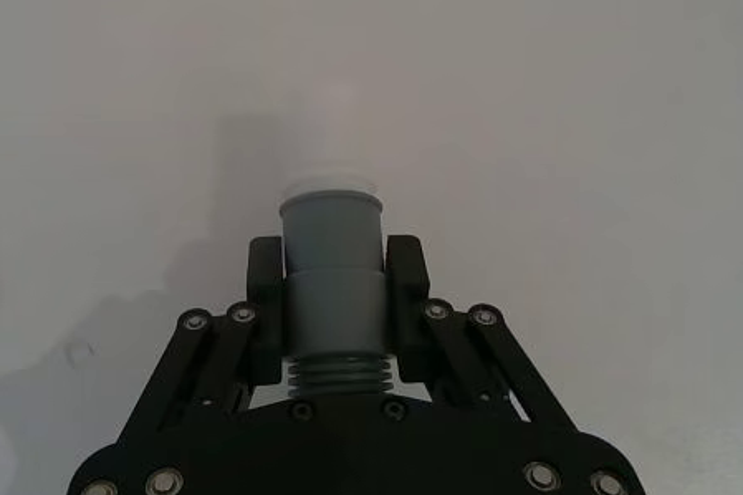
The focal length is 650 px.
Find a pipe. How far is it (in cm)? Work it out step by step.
Pixel: (330, 285)
Edge pixels: (287, 289), (387, 283)
Apparent size = sqrt((387 - 287)^2 + (289 - 283)^2) = 100 px
Real size ≈ 2.3 cm
Distance from the camera = focal length * real size / apparent size = 650 * 2.3 / 100 = 14.9 cm
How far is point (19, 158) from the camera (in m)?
0.204
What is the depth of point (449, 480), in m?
0.096
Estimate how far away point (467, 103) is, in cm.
20.2
